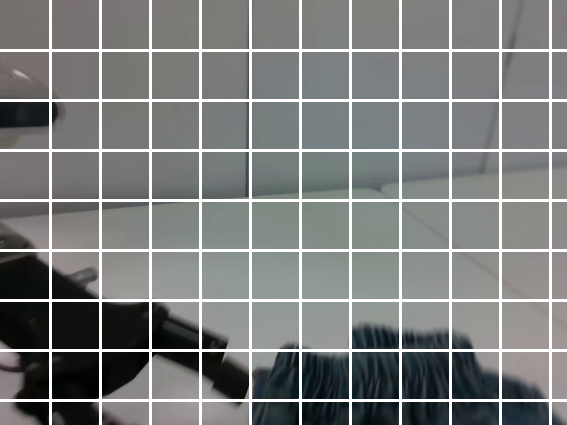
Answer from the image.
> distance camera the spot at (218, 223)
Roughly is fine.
64 cm
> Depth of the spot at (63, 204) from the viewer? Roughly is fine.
66 cm
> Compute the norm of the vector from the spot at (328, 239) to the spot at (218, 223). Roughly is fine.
13 cm
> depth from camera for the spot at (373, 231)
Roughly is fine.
64 cm
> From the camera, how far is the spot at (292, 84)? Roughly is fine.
67 cm
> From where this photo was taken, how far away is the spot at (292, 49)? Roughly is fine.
65 cm
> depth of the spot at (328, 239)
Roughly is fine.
62 cm
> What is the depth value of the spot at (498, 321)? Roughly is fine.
49 cm
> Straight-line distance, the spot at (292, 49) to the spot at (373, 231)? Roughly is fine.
24 cm
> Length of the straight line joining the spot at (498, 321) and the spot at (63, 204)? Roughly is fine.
51 cm
